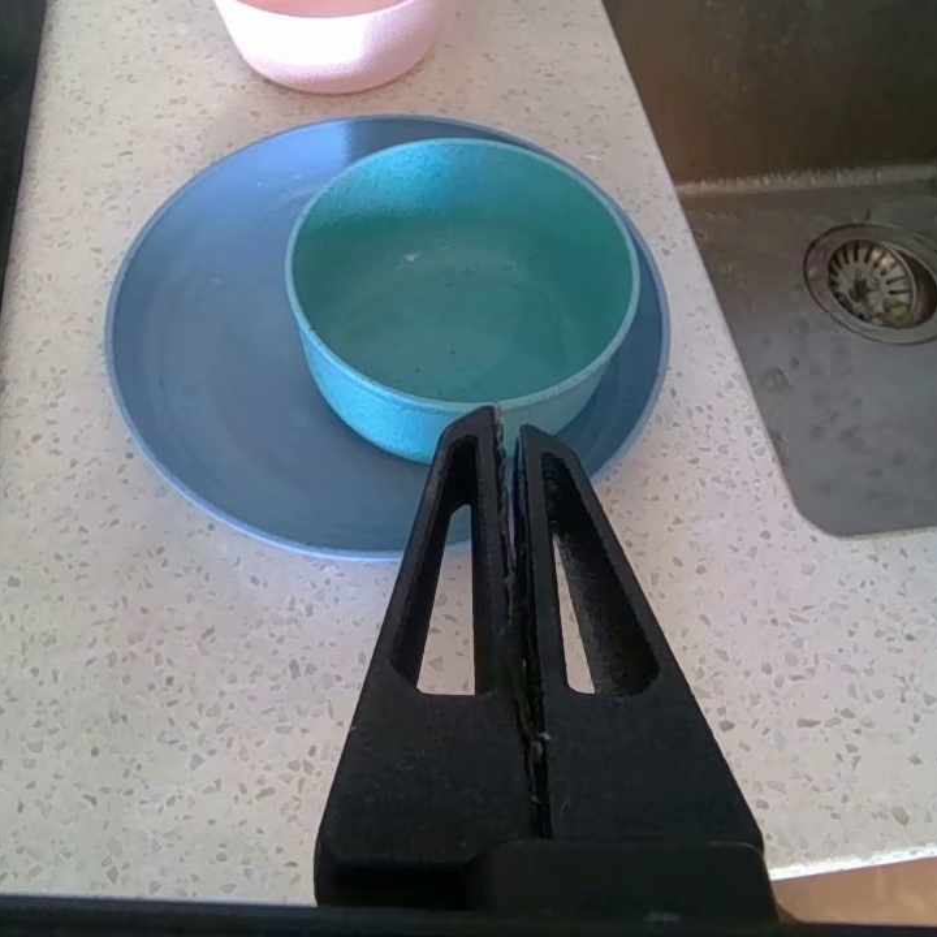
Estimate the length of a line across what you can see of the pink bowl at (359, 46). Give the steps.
Real span ≈ 9.0 cm
Endpoints: (237, 46), (431, 46)
Span in the image = 431 - 237 = 194 px
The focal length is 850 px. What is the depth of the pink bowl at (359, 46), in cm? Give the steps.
Depth = focal length * real span / span in the image = 850 * 9.0 / 194 = 39.4 cm
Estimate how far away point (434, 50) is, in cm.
41.5
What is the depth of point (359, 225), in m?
0.308
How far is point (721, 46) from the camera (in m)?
0.587
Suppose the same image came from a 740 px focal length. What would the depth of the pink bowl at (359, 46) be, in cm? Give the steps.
Depth = focal length * real span / span in the image = 740 * 9.0 / 194 = 34.3 cm
